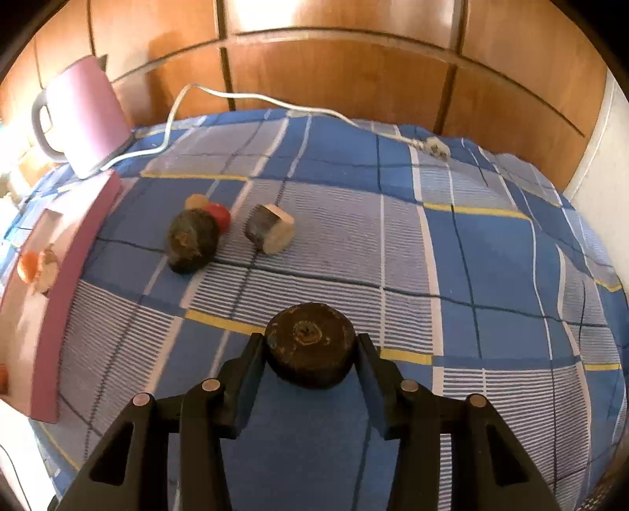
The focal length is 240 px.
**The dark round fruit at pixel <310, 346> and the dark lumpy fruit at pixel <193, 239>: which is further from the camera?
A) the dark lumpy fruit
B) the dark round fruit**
A) the dark lumpy fruit

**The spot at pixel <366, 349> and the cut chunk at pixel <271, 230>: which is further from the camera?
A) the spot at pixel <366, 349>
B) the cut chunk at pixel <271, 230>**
B) the cut chunk at pixel <271, 230>

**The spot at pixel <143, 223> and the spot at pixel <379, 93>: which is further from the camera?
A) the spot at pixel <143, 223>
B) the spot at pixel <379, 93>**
B) the spot at pixel <379, 93>

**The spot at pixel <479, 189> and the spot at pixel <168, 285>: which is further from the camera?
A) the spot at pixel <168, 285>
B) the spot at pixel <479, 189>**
B) the spot at pixel <479, 189>

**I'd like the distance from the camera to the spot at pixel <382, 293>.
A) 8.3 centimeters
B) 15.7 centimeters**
B) 15.7 centimeters

